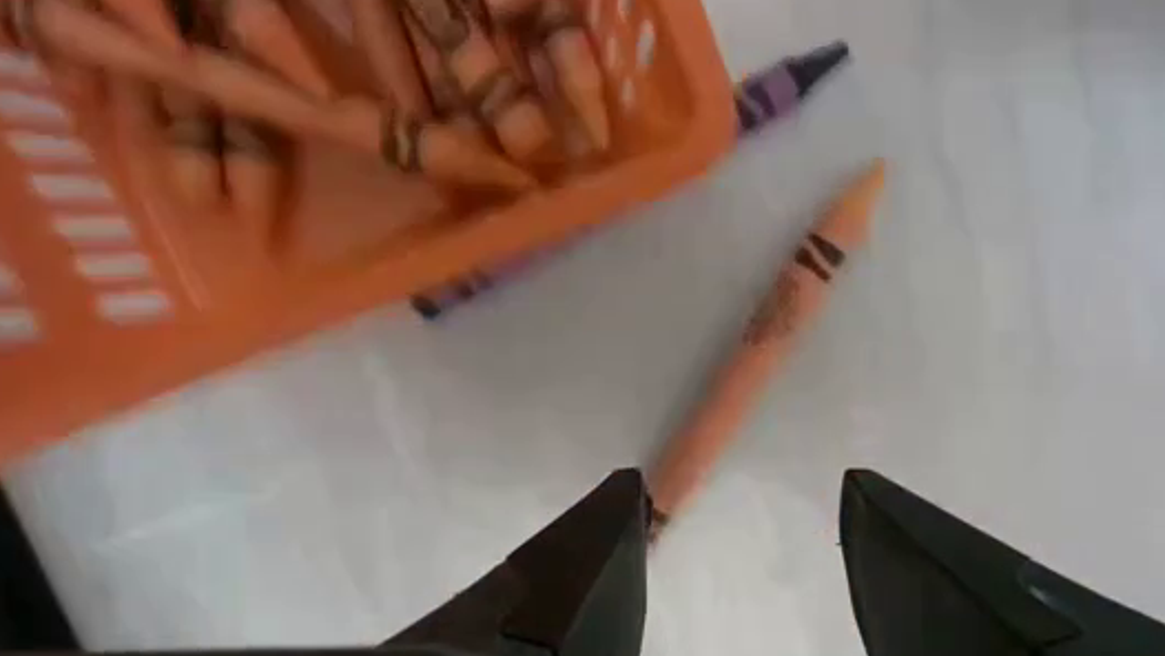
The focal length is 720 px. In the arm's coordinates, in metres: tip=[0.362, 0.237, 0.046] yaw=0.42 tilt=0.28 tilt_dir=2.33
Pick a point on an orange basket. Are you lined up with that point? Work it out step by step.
Orange basket: pixel (229, 176)
Going straight down, the gripper lands at: (745, 460)
Error right in the picture ≈ -0.094 m
Error up in the picture ≈ 0.055 m
Picture right, in the arm's axes = (cos(yaw), sin(yaw)) = (cos(0.42), sin(0.42)) = (0.913, 0.408)
Picture up, in the arm's axes = (-sin(yaw), cos(yaw)) = (-0.408, 0.913)
Move = error right × picture right + error up × picture up = -0.094 × (0.913, 0.408) + 0.055 × (-0.408, 0.913) = (-0.108, 0.012) m
Goal = tip + move = (0.362, 0.237) + (-0.108, 0.012) = (0.254, 0.249) m
Length of the move = √((-0.108)² + 0.012²) = 0.109 m
Lined up (within 0.02 m)? 0.109 ≥ 0.02, so no
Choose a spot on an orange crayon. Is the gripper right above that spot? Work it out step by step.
Orange crayon: pixel (765, 342)
Going straight down, the gripper lands at: (745, 460)
Error right in the picture ≈ 0.004 m
Error up in the picture ≈ 0.023 m
Picture right, in the arm's axes = (cos(yaw), sin(yaw)) = (cos(0.42), sin(0.42)) = (0.913, 0.408)
Picture up, in the arm's axes = (-sin(yaw), cos(yaw)) = (-0.408, 0.913)
Move = error right × picture right + error up × picture up = 0.004 × (0.913, 0.408) + 0.023 × (-0.408, 0.913) = (-0.006, 0.023) m
Goal = tip + move = (0.362, 0.237) + (-0.006, 0.023) = (0.356, 0.260) m
Length of the move = √((-0.006)² + 0.023²) = 0.024 m
Lined up (within 0.02 m)? 0.024 ≥ 0.02, so no
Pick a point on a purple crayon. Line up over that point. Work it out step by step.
Purple crayon: pixel (787, 83)
Going straight down, the gripper lands at: (745, 460)
Error right in the picture ≈ 0.007 m
Error up in the picture ≈ 0.071 m
Picture right, in the arm's axes = (cos(yaw), sin(yaw)) = (cos(0.42), sin(0.42)) = (0.913, 0.408)
Picture up, in the arm's axes = (-sin(yaw), cos(yaw)) = (-0.408, 0.913)
Move = error right × picture right + error up × picture up = 0.007 × (0.913, 0.408) + 0.071 × (-0.408, 0.913) = (-0.023, 0.068) m
Goal = tip + move = (0.362, 0.237) + (-0.023, 0.068) = (0.339, 0.305) m
Length of the move = √((-0.023)² + 0.068²) = 0.072 m
Lined up already (within 0.02 m)? 0.072 ≥ 0.02, so no
